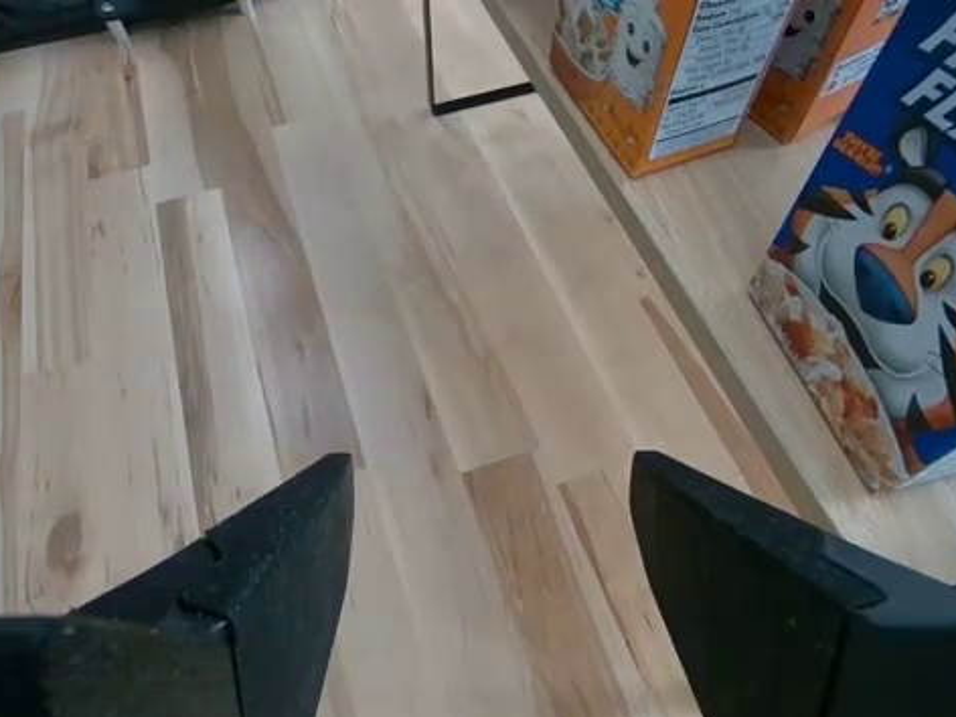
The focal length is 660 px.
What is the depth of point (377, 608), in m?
0.303
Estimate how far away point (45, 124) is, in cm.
49.0
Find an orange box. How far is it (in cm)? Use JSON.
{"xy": [657, 59], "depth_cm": 19.9}
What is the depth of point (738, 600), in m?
0.075
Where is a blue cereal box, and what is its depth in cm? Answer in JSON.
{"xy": [914, 284], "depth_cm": 14.3}
